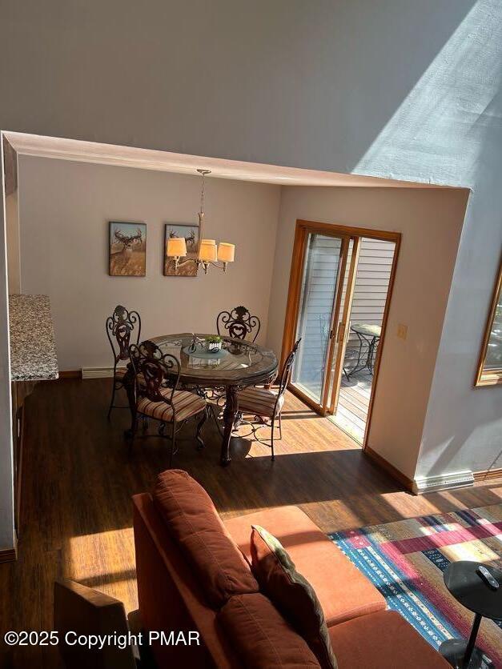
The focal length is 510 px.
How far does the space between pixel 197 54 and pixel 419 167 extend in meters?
1.66

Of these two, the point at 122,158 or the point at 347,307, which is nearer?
the point at 122,158

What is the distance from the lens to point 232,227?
6.52m

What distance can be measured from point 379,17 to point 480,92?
96 centimetres

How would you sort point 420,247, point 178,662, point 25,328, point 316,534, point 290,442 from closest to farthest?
point 178,662 < point 316,534 < point 25,328 < point 420,247 < point 290,442

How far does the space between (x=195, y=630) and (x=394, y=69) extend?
321 centimetres

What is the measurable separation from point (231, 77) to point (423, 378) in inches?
109

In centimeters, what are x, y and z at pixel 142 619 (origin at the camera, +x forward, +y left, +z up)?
(266, 57, -149)

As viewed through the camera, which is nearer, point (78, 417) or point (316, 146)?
point (316, 146)

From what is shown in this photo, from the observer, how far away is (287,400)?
616 cm

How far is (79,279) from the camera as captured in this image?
589 cm

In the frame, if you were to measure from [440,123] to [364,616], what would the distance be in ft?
9.93

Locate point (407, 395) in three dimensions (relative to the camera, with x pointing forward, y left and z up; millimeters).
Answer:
(4410, -1353, -531)

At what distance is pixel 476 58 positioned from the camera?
338 cm

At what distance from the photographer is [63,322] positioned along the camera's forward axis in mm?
5945

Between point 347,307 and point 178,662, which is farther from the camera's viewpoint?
point 347,307

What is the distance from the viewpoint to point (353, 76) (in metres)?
3.05

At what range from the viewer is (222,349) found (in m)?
5.14

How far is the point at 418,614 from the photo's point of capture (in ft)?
9.85

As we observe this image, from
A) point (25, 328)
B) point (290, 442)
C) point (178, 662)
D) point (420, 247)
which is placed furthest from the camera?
point (290, 442)

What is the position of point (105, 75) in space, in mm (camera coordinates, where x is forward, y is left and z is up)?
(2541, 728, 1294)

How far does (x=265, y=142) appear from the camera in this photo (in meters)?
2.94

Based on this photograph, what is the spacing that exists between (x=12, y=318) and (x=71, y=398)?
6.30 ft
